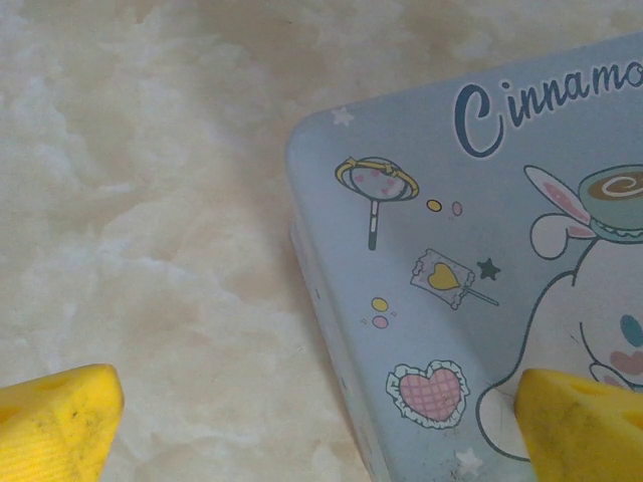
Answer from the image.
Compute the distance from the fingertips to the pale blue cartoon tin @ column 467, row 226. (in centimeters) 5.6cm
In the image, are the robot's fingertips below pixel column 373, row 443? no
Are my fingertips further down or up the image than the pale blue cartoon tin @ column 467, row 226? down
